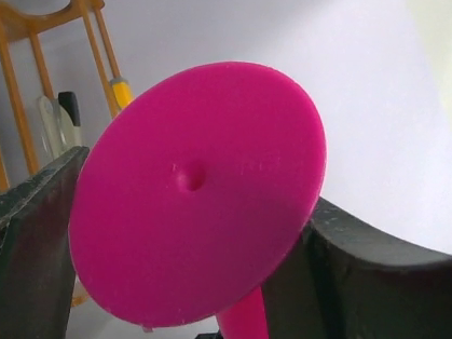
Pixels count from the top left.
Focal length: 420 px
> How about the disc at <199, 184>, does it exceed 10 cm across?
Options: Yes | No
No
